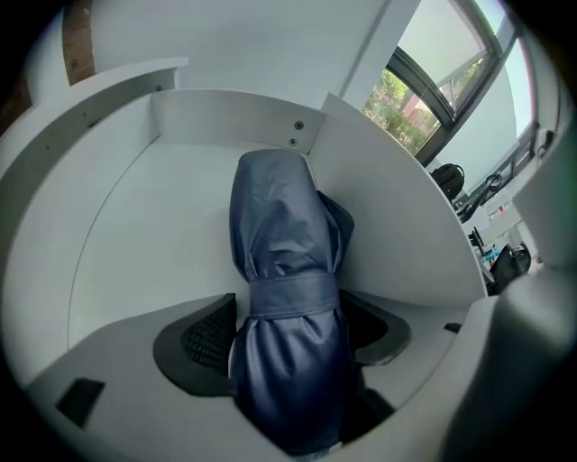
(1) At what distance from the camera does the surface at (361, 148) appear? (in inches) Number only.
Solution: 4.0
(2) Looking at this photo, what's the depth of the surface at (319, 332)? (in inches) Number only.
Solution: 2.4
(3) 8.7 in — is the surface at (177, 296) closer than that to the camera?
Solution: Yes.
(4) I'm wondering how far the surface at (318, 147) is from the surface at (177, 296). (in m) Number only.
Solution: 0.248
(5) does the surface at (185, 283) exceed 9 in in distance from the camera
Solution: No.
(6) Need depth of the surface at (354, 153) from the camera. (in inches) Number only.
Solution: 4.4
